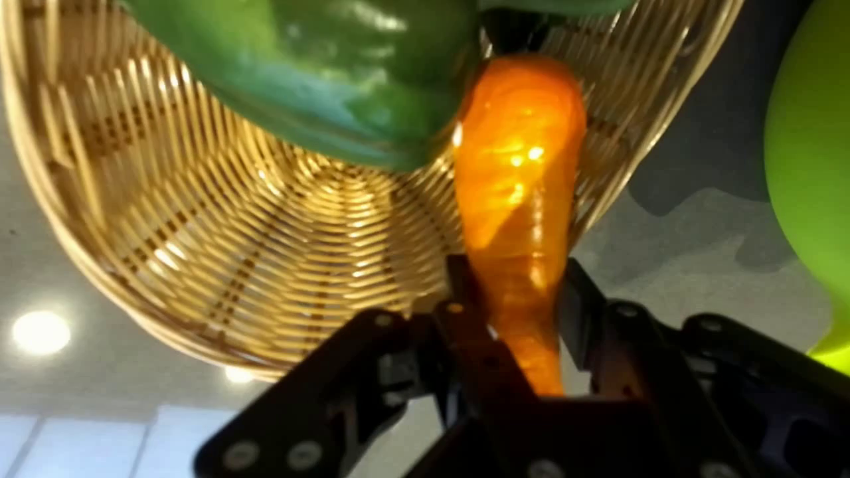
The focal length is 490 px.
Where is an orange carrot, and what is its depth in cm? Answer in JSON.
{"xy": [520, 185], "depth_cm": 13.6}
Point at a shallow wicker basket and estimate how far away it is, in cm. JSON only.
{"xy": [219, 285], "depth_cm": 16.8}
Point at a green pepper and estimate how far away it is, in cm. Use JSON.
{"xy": [319, 87], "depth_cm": 9.8}
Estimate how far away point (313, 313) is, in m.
0.178
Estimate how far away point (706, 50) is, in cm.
14.0
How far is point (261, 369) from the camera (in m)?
0.165
